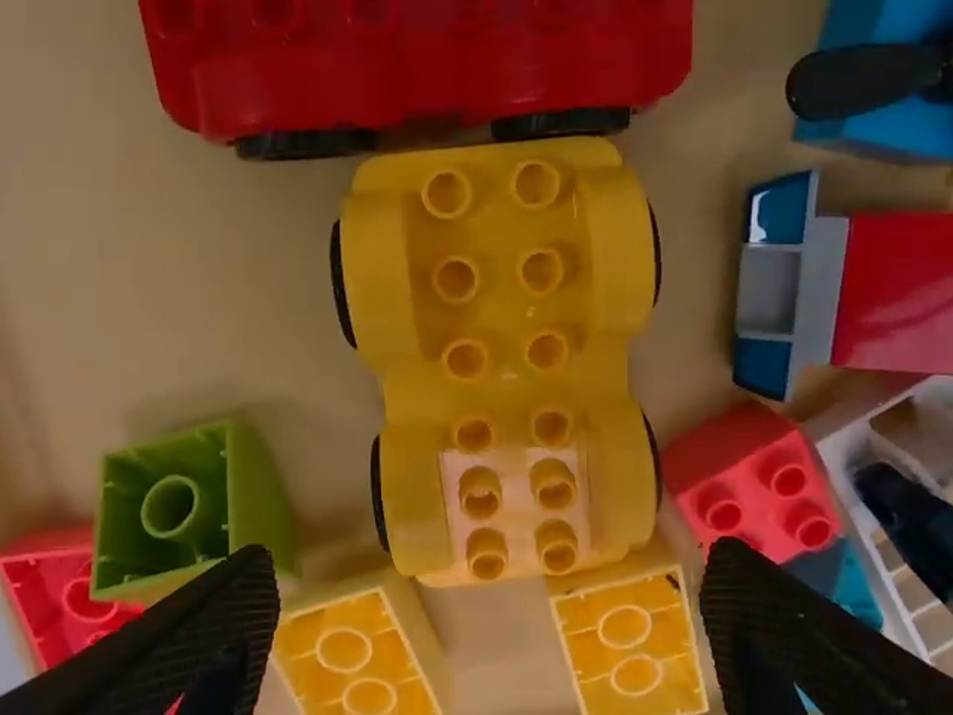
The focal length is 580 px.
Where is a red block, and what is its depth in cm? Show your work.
Position in the image: (742, 477)
Edges: (715, 420), (788, 560)
Size in the image = √((788 − 715)² + (560 − 420)²) = 158 px
Physical size ≈ 3.7 cm
Depth = focal length × physical size / size in the image = 580 × 3.7 / 158 = 13.6 cm
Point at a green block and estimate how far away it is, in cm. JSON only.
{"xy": [186, 498], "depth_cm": 13.4}
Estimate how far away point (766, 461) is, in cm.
13.4
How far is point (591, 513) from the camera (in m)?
0.124
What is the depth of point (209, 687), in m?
0.080
